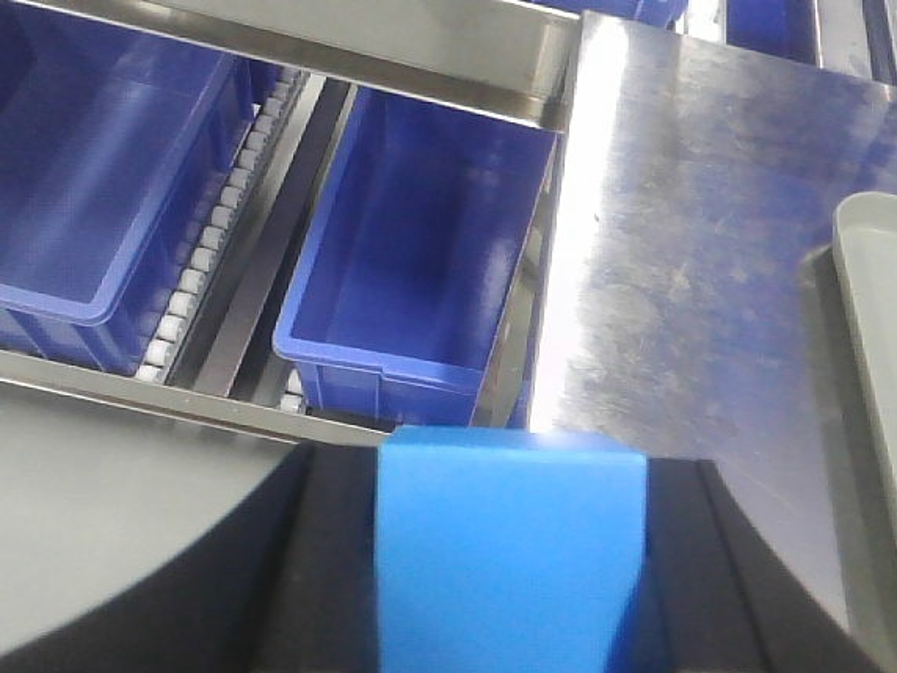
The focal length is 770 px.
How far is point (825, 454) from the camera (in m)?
0.304
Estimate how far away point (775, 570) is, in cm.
9.0
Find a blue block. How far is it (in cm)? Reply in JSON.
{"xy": [510, 532], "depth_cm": 9.7}
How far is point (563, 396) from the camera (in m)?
0.299
